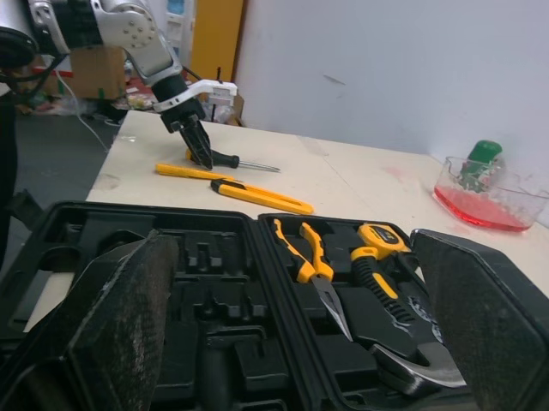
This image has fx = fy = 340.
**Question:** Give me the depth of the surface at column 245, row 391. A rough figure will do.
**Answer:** 20 cm.

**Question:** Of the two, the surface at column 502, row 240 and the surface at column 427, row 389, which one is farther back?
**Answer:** The surface at column 502, row 240.

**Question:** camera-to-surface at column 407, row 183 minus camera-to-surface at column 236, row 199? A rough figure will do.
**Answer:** 21 cm.

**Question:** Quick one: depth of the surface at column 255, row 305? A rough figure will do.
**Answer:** 26 cm.

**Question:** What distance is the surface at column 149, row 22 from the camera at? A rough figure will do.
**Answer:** 39 cm.

